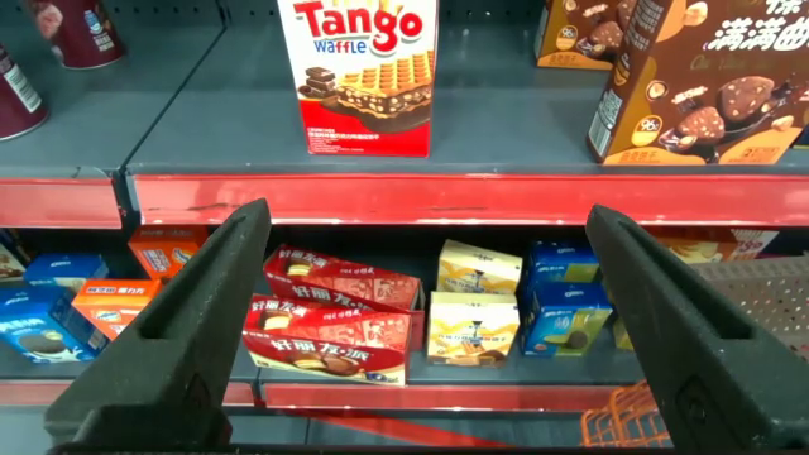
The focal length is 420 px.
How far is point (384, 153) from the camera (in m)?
0.36
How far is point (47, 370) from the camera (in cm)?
65.6
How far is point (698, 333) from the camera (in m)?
0.08
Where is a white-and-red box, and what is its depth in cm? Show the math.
Position in the image: (358, 70)
Opposite edges: (293, 78), (434, 78)
Span in pixels = 434 − 293 = 141 px
Actual span ≈ 10.9 cm
Distance from the camera = focal length × actual span / span in pixels = 420 × 10.9 / 141 = 32.5 cm
